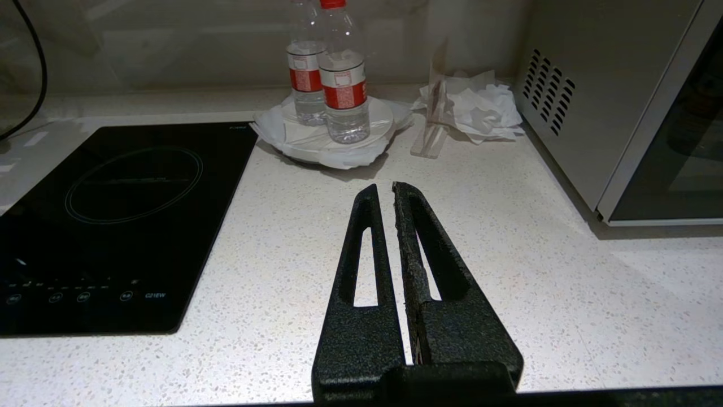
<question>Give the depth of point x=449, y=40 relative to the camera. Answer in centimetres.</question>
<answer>66.1 cm</answer>
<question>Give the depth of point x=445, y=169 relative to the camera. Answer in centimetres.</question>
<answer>55.6 cm</answer>
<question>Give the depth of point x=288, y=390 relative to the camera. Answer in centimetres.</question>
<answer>31.7 cm</answer>
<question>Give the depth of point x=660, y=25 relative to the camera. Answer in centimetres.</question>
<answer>33.6 cm</answer>
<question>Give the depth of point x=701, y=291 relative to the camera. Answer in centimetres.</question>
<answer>37.8 cm</answer>
